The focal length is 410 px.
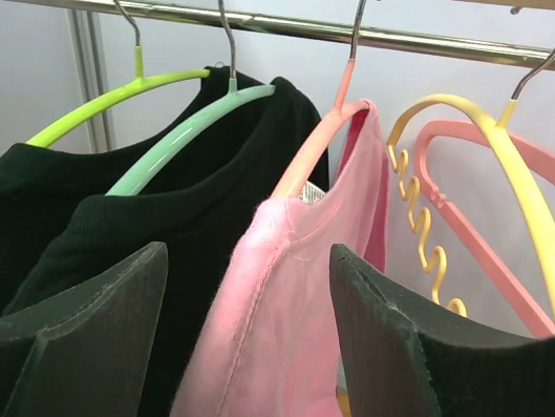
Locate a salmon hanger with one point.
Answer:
(325, 136)

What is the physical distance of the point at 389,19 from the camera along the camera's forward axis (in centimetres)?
41.1

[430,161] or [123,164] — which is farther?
[430,161]

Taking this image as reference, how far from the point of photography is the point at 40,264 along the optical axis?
154 millimetres

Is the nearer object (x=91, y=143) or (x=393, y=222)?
(x=393, y=222)

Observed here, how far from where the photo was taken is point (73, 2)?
0.24 metres

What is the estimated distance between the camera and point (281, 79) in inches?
11.58

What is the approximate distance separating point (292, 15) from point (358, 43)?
26.8 centimetres

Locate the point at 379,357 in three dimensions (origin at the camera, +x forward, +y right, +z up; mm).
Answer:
(88, 22, -32)

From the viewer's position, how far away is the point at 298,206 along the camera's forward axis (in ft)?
0.65

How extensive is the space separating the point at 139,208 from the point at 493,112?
367 millimetres

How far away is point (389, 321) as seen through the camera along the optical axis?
8.2 cm

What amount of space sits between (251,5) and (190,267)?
1.175 feet

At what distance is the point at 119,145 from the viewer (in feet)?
2.28

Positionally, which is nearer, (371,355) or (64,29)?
(371,355)

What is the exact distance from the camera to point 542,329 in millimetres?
272

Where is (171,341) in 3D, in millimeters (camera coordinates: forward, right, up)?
(227, -59, -74)

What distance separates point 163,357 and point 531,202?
0.20 meters
